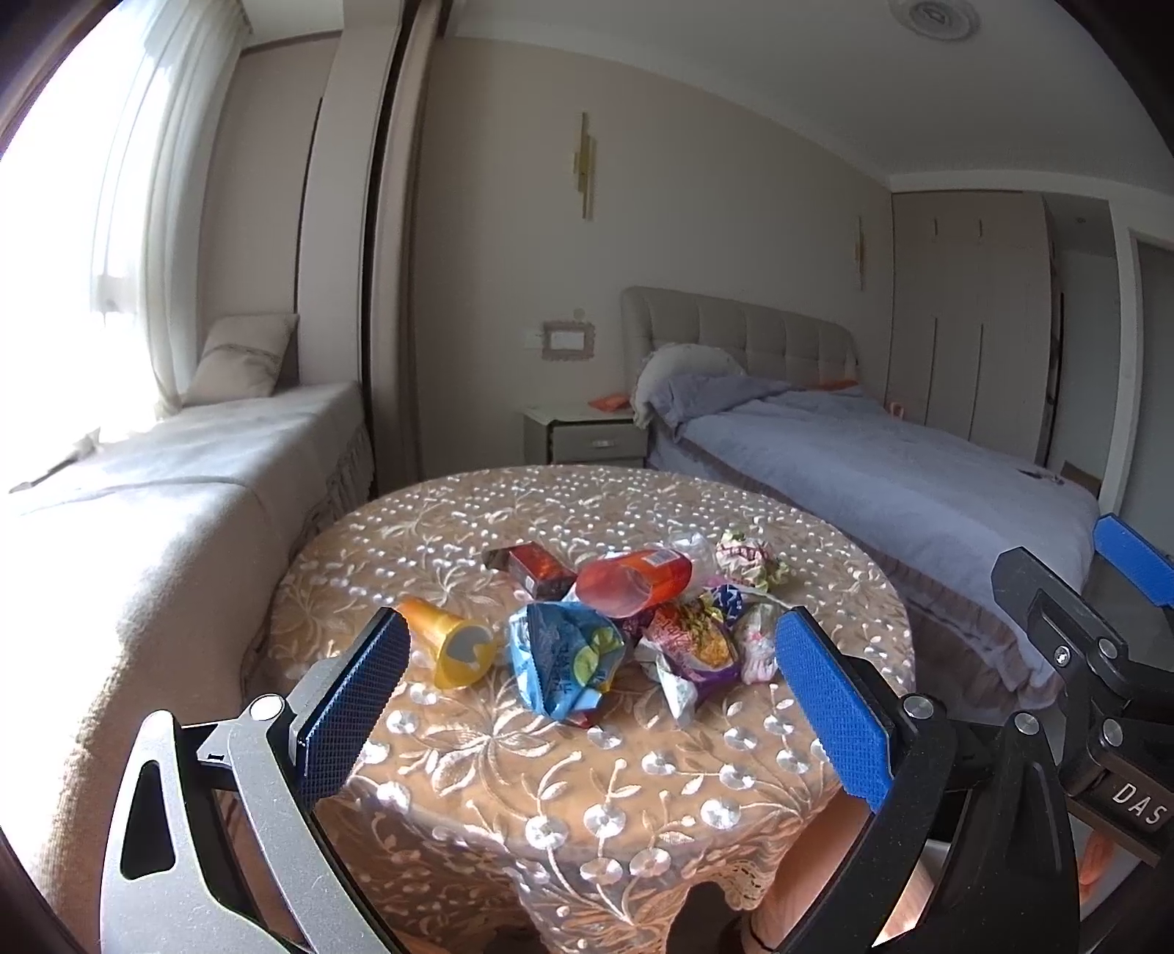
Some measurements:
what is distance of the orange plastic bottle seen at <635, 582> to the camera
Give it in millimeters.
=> Approximately 299 millimeters.
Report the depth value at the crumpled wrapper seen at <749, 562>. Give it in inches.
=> Close to 17.4 inches.
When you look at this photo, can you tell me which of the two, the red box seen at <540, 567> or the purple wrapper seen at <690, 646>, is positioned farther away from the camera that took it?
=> That's the red box.
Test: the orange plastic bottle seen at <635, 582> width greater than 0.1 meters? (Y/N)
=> N
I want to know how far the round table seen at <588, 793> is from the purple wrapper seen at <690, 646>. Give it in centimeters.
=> That's roughly 13.0 centimeters.
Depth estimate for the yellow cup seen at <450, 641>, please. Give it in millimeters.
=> I'd say 301 millimeters.
